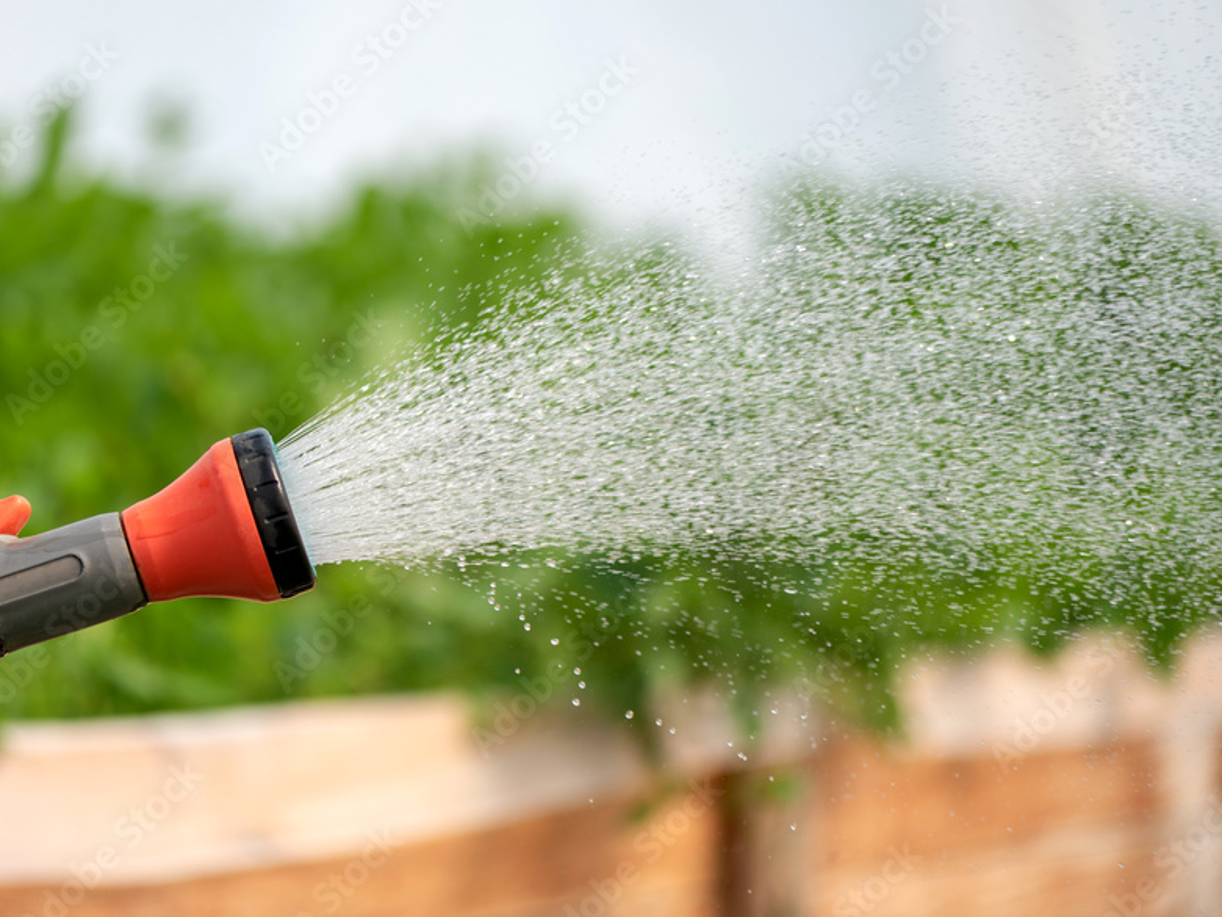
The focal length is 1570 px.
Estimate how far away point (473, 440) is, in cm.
53.3
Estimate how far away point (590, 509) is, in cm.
58.0
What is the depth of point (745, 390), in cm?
61.1
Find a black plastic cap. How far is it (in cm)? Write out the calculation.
Location: (273, 512)
Edge pixels: (247, 432), (298, 593)
Size in pixels = sqrt((298 - 247)^2 + (593 - 432)^2) = 169 px
Real size ≈ 4.7 cm
Distance = focal length * real size / size in pixels = 1570 * 4.7 / 169 = 43.7 cm
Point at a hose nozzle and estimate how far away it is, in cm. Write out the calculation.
Location: (221, 529)
Edge pixels: (135, 559), (290, 506)
Size in pixels = sqrt((290 - 135)^2 + (559 - 506)^2) = 164 px
Real size ≈ 4.6 cm
Distance = focal length * real size / size in pixels = 1570 * 4.6 / 164 = 44.0 cm
